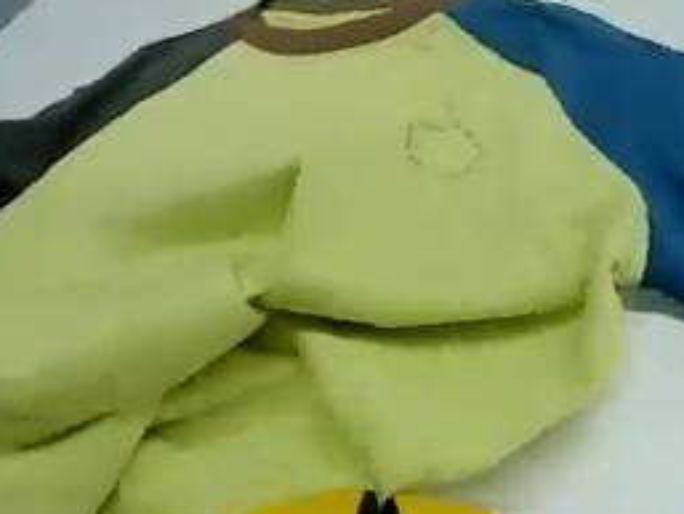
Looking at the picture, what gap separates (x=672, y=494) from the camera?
0.124 metres

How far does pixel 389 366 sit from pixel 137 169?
16.8 cm

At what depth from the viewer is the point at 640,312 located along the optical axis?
0.159 meters

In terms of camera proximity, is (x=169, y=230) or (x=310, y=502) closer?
(x=310, y=502)

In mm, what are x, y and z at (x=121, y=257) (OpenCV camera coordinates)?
(-90, 1, 218)

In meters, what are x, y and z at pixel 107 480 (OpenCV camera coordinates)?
(-0.068, 0.065, 0.145)

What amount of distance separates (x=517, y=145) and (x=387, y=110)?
0.061 metres

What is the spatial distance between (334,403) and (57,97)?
0.336 metres

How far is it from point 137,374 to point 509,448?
0.102m

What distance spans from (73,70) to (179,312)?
1.057 feet

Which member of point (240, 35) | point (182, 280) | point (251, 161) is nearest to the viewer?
point (182, 280)

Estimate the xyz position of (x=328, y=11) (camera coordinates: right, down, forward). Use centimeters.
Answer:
(-0.9, -14.4, 31.0)

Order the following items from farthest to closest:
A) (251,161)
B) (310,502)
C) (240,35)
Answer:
1. (240,35)
2. (251,161)
3. (310,502)

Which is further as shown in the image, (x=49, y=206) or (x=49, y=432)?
(x=49, y=206)

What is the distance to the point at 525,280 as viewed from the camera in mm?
156

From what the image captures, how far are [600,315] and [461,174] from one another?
0.261 feet

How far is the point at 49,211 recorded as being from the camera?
0.255 metres

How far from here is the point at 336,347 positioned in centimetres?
15.6

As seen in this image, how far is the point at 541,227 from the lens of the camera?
17.5 centimetres

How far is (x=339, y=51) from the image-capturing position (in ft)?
0.907

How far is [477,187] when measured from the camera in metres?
0.197

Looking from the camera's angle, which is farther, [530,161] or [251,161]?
[251,161]

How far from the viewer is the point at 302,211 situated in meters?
0.186
